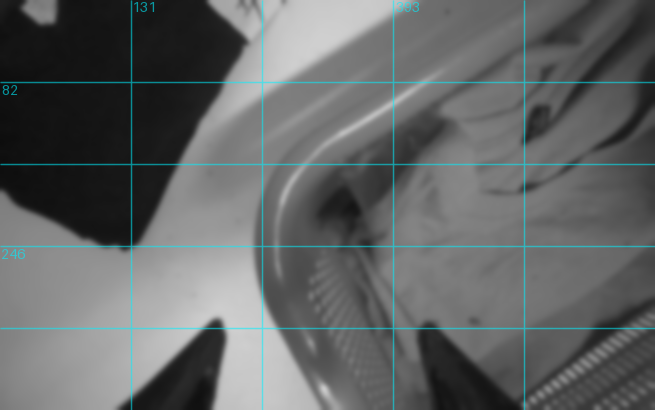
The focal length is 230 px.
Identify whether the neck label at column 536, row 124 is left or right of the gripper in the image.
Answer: right
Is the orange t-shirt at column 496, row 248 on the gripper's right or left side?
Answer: right
